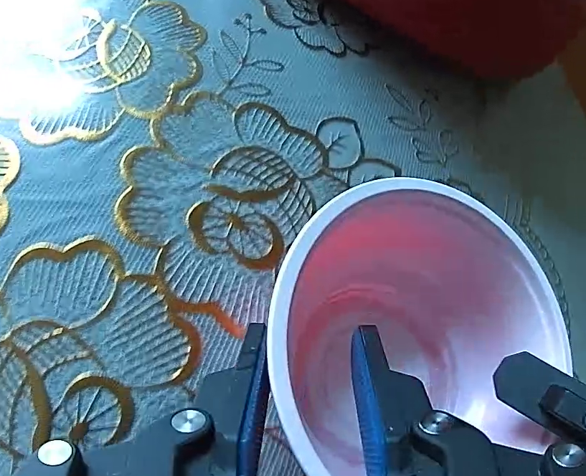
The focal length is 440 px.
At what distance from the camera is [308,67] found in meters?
0.24

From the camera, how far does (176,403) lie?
0.14 meters

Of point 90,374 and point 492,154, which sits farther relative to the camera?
point 492,154

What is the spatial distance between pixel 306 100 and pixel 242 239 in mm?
91

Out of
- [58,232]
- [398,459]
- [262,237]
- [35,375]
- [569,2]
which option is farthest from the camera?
[569,2]

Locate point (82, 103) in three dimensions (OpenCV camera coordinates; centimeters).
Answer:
(-9.2, -5.7, 16.9)

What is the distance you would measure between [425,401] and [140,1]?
23.2 cm

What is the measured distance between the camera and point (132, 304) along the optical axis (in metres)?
0.15

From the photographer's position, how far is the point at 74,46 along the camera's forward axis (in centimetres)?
17.7

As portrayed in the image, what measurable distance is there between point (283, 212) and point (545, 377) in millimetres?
124

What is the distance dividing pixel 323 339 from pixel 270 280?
0.111 feet

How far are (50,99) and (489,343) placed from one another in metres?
0.21

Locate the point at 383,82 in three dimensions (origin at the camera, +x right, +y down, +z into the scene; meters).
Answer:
(0.056, -0.097, 0.258)

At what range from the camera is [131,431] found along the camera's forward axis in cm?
12.9

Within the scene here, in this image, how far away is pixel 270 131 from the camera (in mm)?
205

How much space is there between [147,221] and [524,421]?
0.521ft

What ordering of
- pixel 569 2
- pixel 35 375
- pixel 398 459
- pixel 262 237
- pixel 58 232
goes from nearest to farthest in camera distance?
pixel 398 459 < pixel 35 375 < pixel 58 232 < pixel 262 237 < pixel 569 2

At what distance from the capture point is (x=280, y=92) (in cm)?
21.8

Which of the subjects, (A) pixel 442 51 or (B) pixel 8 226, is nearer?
(B) pixel 8 226

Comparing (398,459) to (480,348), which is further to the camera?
(480,348)

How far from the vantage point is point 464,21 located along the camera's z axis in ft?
0.85

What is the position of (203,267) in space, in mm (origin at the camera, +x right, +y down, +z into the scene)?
(-34, 11, 165)

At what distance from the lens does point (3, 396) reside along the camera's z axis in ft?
0.38
